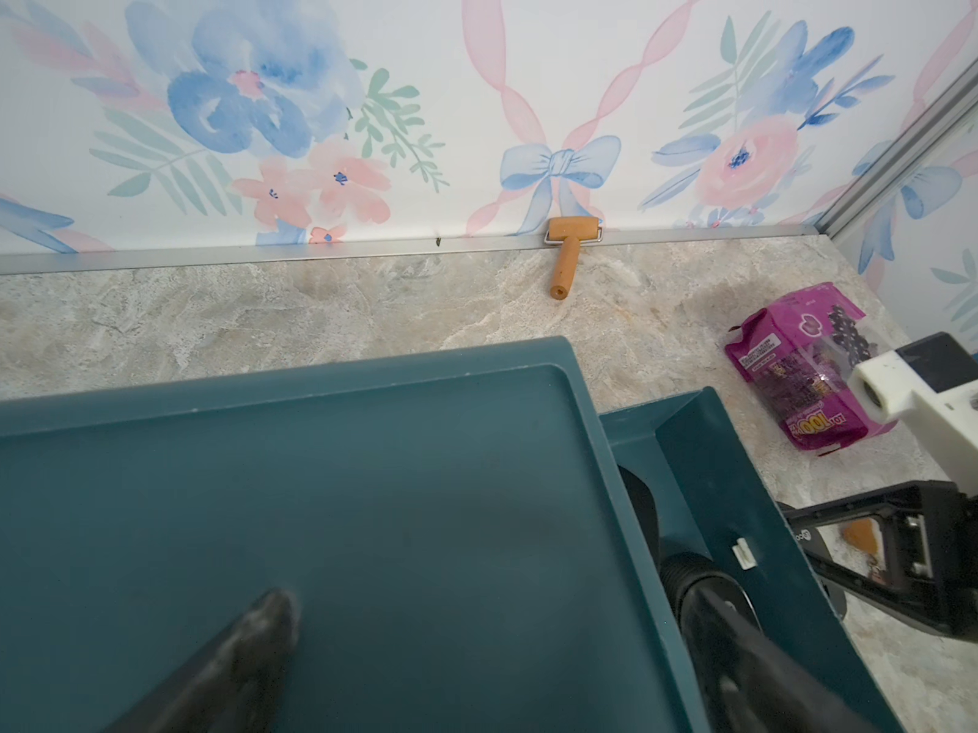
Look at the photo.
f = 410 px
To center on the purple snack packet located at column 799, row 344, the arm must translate right.
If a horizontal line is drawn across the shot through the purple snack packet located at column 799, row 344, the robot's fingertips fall below it.
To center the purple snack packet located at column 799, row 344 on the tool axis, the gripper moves 30.5 cm to the right and 7.2 cm down.
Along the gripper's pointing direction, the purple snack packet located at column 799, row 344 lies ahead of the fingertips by 31.2 cm.
